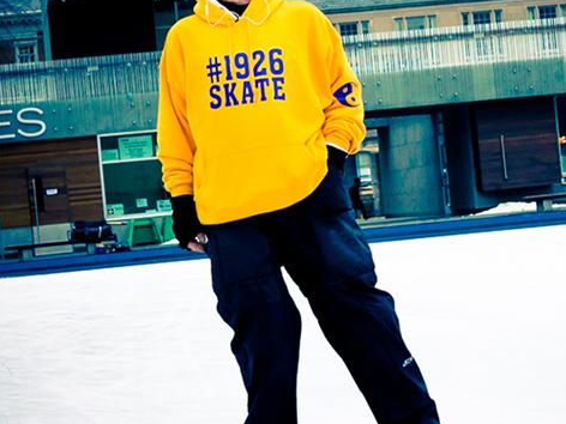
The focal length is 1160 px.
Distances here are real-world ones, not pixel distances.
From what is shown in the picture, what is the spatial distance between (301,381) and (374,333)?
216cm

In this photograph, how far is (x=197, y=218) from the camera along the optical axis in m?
3.85

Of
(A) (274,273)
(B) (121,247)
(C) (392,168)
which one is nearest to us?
(A) (274,273)

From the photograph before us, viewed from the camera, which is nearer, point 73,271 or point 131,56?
point 73,271

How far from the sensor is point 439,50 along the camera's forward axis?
33.2m

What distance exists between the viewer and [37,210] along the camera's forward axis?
32.7 meters

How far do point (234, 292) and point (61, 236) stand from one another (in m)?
29.7

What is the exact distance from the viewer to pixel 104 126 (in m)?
32.7

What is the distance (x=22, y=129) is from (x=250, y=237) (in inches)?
1171

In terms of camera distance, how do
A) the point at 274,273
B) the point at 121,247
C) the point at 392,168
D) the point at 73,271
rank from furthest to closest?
the point at 392,168
the point at 121,247
the point at 73,271
the point at 274,273

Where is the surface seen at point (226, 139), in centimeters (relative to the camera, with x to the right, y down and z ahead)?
(-18, -23, 372)

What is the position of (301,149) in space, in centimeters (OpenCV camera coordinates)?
(6, -20, 369)

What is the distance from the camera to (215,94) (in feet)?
12.3

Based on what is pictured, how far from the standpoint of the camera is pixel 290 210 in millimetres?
3741

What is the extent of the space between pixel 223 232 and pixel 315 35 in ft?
2.35

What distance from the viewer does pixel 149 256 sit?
23440 millimetres

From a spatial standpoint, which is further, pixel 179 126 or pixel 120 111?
pixel 120 111

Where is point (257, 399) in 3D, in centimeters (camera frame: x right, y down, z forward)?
(-8, 60, 372)

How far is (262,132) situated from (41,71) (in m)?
30.0

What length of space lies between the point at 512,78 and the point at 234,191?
1207 inches

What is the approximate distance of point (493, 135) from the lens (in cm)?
3374

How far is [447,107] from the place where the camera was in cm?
3454
